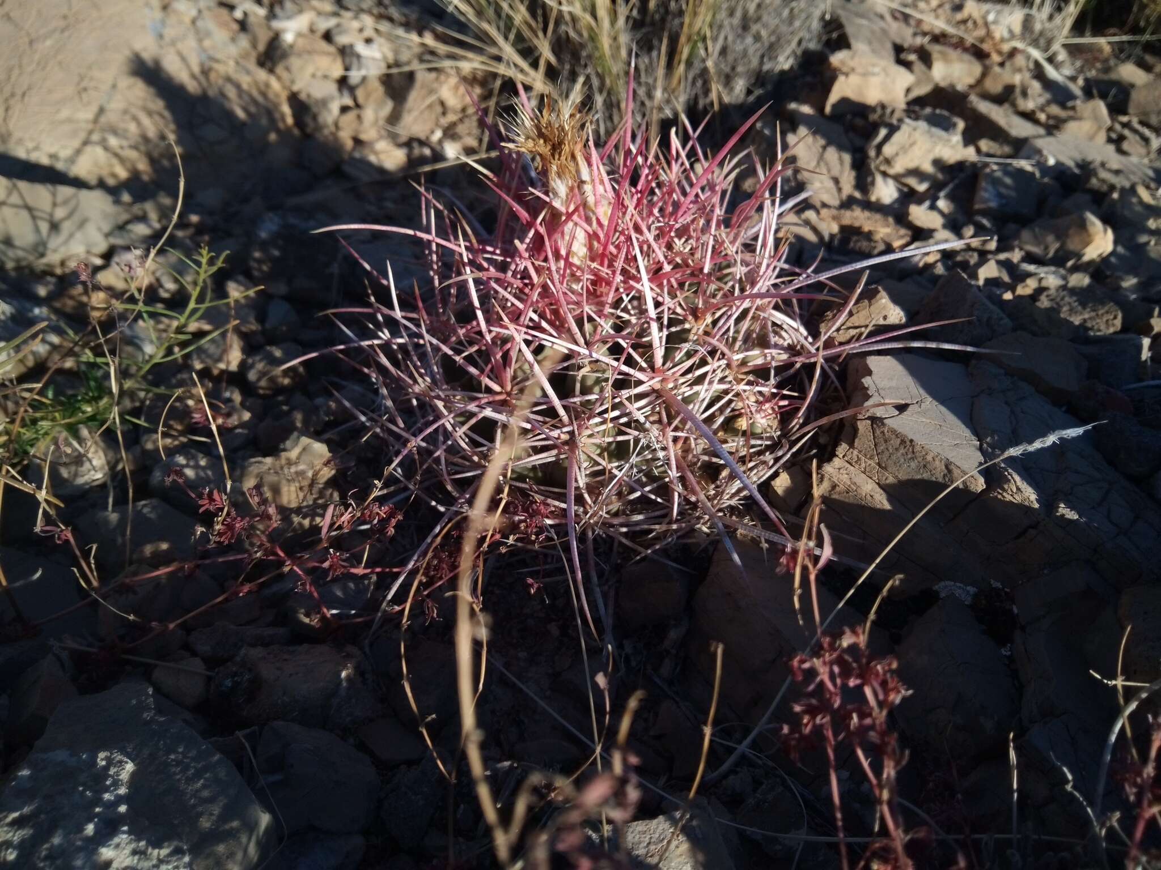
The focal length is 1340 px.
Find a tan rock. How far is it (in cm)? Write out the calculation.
Pixel: (917, 152)
Edges: (872, 156), (974, 149)
Size in pixels = sqrt((974 - 872)^2 + (156 - 149)^2) = 102 px
Actual size ≈ 5.0 cm
Depth = focal length * actual size / size in pixels = 1340 * 5.0 / 102 = 65.7 cm
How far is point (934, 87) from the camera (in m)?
0.704
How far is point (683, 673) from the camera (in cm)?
49.5
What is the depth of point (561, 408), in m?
0.494
